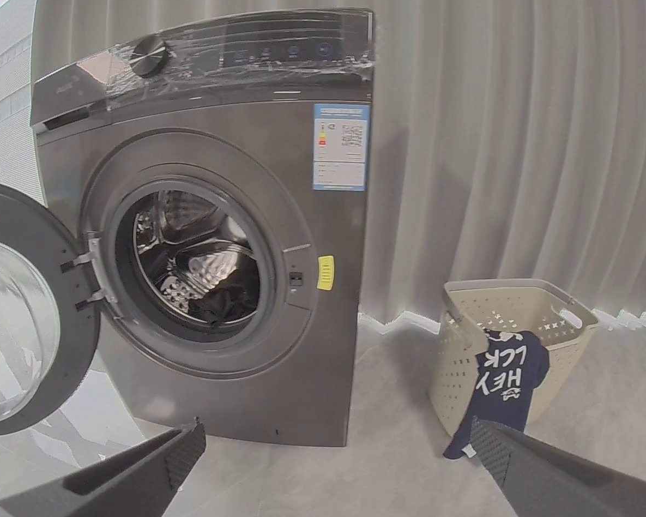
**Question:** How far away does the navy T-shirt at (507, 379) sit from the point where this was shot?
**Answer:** Approx. 440 millimeters.

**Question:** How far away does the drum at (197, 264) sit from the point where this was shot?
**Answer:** Approx. 773 millimeters.

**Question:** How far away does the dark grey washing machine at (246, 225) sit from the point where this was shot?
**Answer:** Approx. 397 millimeters.

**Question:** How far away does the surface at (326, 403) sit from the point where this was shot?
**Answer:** Approx. 520 millimeters.

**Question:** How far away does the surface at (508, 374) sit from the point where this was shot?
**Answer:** Approx. 438 millimeters.

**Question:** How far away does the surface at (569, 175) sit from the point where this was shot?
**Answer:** Approx. 805 millimeters.

